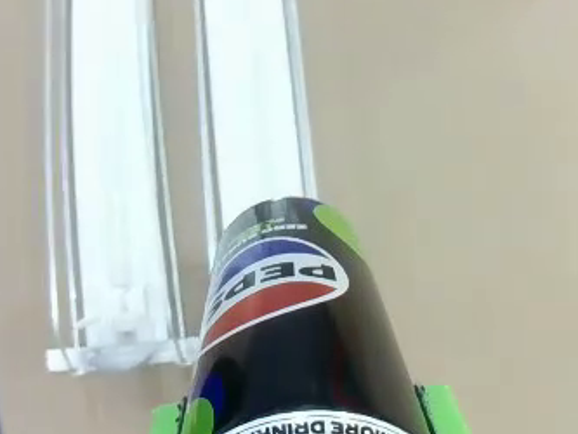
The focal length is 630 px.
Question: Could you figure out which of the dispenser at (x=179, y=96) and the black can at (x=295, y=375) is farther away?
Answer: dispenser

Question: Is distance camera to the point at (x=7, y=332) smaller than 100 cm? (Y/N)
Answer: Y

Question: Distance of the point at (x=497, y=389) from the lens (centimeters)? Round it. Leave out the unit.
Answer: 49

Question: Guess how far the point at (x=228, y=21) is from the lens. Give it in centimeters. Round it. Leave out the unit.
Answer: 51

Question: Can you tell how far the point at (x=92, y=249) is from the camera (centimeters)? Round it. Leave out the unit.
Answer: 48

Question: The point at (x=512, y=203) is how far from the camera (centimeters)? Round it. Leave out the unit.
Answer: 51

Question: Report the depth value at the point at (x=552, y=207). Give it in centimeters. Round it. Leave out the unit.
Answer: 51

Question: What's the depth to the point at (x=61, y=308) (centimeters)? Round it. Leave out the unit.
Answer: 48

